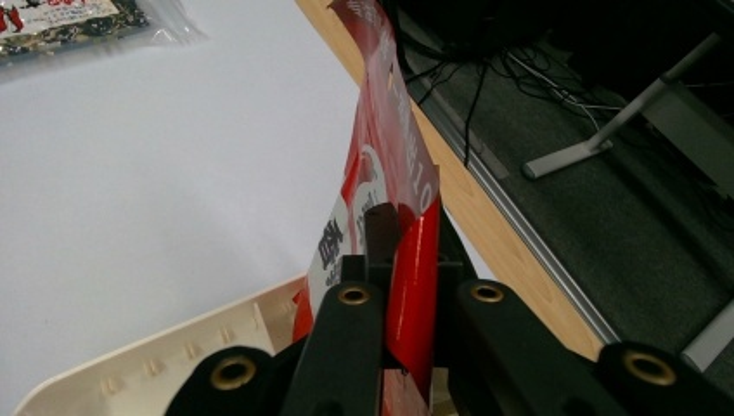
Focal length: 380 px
Query: Tell me the distance from the camera to the point at <194, 61>.
A: 64.5 cm B: 28.1 cm C: 42.5 cm
Result: C
Query: What's the depth of the point at <637, 146> in this frame?
A: 167.5 cm B: 94.2 cm
Result: A
Query: Estimate the true distance between the point at <194, 61> and the point at <461, 304>.
A: 277.9 cm B: 45.4 cm C: 151.9 cm D: 83.0 cm
Result: B
Query: Estimate the true distance between the point at <608, 295> and the point at <424, 120>.
A: 111.7 cm B: 165.6 cm C: 245.5 cm D: 75.3 cm
Result: A
